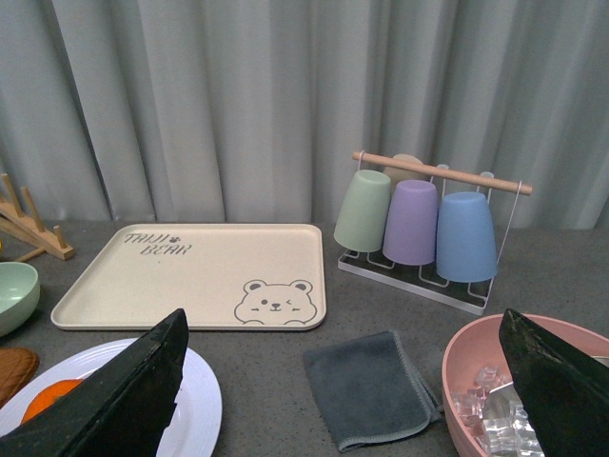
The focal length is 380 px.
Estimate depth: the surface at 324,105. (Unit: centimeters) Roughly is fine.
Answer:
Approximately 69cm
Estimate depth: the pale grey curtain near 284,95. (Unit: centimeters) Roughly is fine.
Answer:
Approximately 65cm
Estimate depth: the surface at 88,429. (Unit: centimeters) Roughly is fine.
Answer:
Approximately 6cm
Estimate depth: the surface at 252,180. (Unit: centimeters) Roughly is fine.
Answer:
Approximately 73cm
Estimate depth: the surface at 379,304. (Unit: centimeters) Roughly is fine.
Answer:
Approximately 56cm
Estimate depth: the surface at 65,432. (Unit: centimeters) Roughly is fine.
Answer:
Approximately 6cm
